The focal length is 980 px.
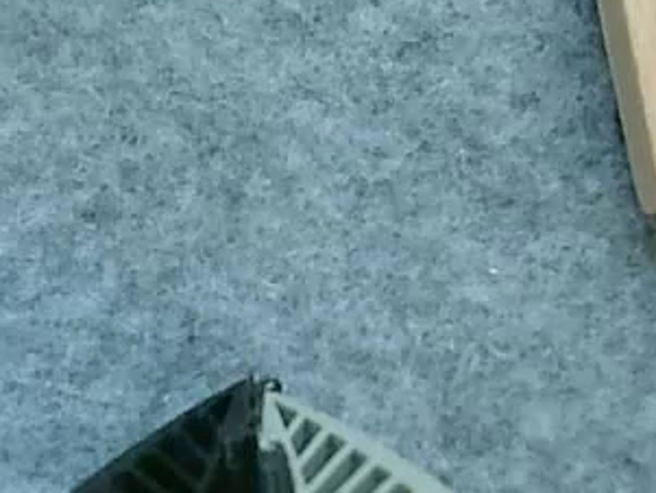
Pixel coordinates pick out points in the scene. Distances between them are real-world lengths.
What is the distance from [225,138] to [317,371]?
0.034 meters

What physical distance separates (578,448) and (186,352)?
54 mm

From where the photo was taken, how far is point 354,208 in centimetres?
13.3

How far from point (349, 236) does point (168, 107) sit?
3.0 cm

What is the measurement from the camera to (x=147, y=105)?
0.439ft

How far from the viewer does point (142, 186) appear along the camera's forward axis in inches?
5.24

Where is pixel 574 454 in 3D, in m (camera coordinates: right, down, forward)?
(0.033, 0.028, 0.132)

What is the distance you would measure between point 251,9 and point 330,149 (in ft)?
0.072

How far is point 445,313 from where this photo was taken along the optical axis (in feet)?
0.436

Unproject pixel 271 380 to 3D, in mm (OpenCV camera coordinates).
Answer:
(-8, 18, 130)

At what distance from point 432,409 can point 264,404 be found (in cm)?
2.3

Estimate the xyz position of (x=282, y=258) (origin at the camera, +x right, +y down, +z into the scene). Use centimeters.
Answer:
(-0.6, 0.2, 13.3)

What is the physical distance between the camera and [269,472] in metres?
0.115

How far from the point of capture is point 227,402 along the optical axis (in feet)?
0.415

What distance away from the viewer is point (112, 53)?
13.4cm

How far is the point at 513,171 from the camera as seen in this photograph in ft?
0.440

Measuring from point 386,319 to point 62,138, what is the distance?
5.0cm

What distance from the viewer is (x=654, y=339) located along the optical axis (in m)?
0.133
